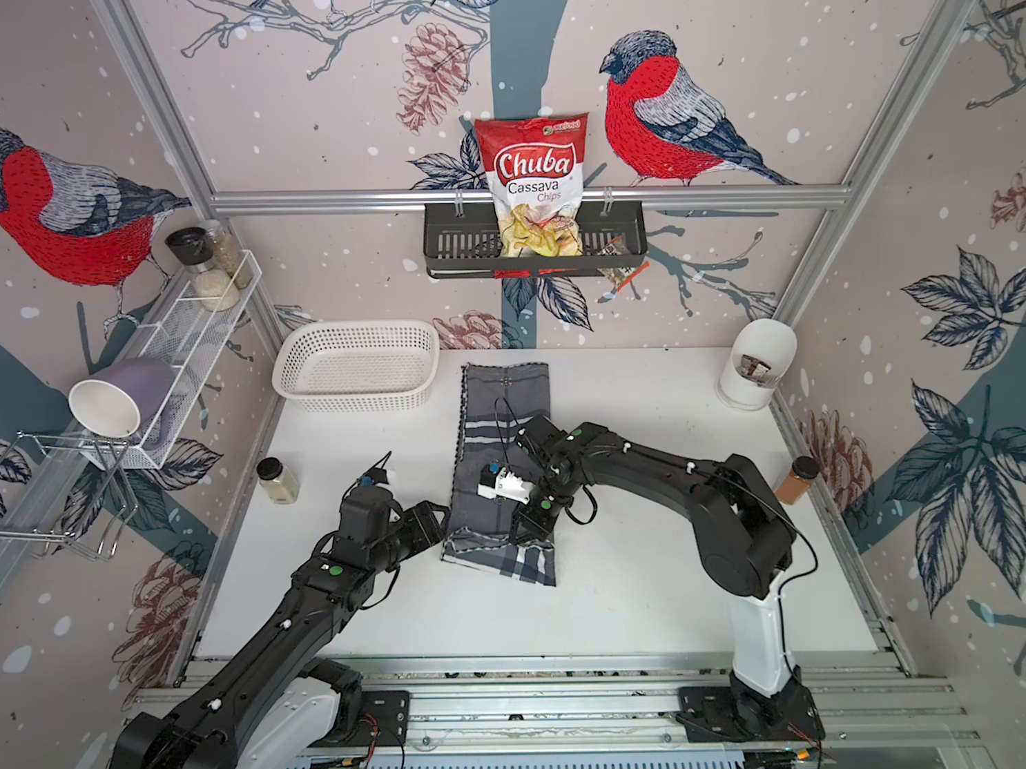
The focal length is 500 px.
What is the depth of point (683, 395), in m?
1.160
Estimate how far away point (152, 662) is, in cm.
81.1
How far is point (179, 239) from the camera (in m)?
0.810
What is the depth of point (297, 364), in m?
1.189
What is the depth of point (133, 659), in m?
0.773
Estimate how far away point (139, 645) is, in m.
0.786
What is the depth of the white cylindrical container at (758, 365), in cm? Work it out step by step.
Real size ≈ 20.1 cm
Endpoints: (739, 409), (776, 321)
Size in the image = √((776 - 739)² + (409 - 321)²) = 95 px
Distance = focal length · real size / size in the image = 500 · 20.1 / 95 = 105.8 cm
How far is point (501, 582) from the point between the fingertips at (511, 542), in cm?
7.5
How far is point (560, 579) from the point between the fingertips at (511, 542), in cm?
11.1
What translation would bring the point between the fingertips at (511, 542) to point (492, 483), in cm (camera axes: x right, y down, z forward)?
-3.3, -11.1, -5.2
